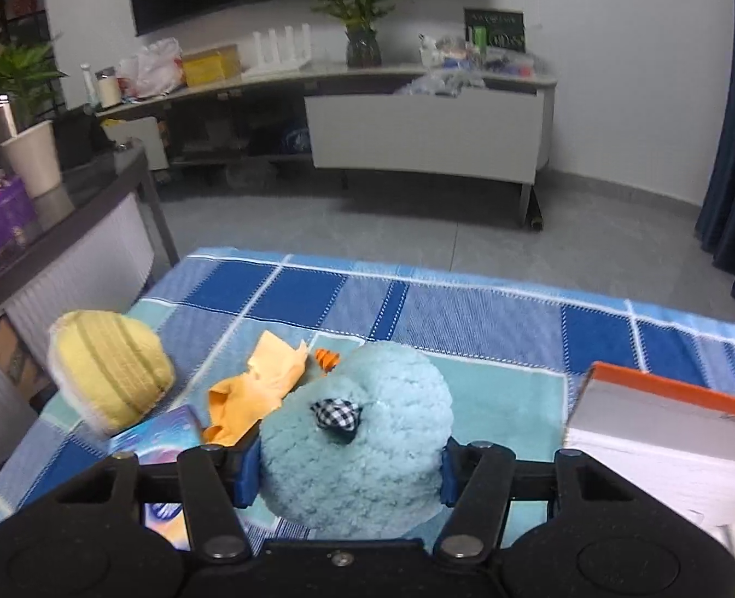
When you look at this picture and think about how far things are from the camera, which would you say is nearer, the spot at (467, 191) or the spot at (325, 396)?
spot at (325, 396)
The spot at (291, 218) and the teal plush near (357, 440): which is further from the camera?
spot at (291, 218)
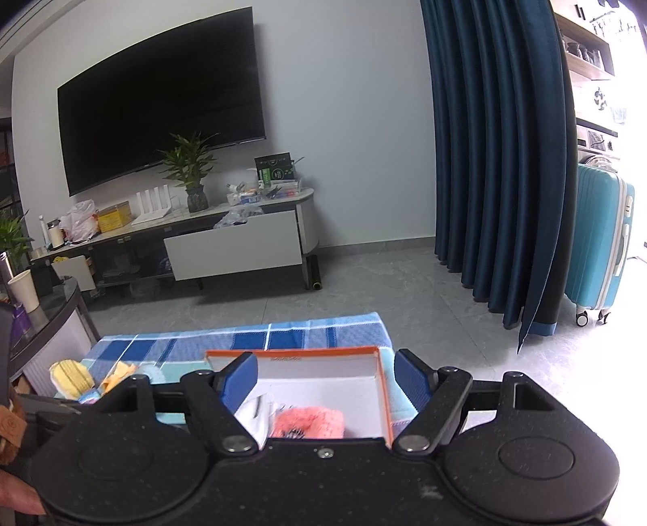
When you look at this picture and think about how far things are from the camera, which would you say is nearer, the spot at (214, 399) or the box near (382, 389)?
spot at (214, 399)
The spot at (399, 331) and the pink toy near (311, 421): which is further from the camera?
spot at (399, 331)
